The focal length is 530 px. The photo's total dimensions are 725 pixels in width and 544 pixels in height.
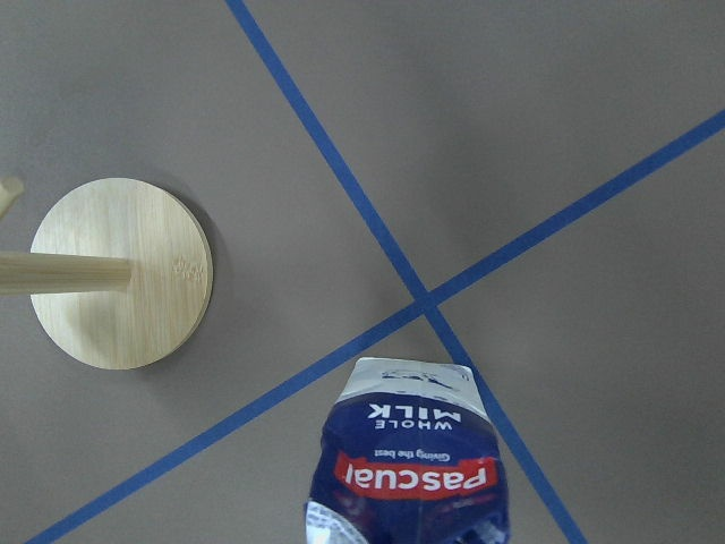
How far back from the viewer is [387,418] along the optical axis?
20.5cm

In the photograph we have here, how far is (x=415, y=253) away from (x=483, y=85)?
11.4cm

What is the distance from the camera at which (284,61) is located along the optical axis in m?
0.346

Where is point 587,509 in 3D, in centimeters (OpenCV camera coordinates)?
(14.0, 14.6, 32.8)

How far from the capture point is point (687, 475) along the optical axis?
0.323m

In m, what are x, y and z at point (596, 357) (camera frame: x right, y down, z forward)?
(0.145, 0.051, 0.328)

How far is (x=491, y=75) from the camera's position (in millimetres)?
333

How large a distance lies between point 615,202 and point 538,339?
0.097 meters

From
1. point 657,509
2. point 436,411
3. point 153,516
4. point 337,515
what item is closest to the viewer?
point 337,515

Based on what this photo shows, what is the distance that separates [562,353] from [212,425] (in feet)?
0.760

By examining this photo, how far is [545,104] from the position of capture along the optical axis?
1.083 feet

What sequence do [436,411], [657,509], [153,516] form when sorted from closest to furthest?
[436,411] < [657,509] < [153,516]

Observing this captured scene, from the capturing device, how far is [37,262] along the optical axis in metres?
0.261

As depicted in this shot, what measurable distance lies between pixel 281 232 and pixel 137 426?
0.164 metres

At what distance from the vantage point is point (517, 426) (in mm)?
332

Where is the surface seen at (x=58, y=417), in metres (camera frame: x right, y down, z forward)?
(-0.210, 0.098, 0.362)

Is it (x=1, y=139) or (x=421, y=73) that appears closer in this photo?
(x=421, y=73)

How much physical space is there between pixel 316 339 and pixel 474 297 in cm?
10.5

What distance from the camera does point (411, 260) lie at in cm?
33.8

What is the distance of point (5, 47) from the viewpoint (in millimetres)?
365

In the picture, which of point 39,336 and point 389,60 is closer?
point 389,60

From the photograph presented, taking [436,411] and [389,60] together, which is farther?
[389,60]

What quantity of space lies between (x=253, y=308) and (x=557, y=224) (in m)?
0.202
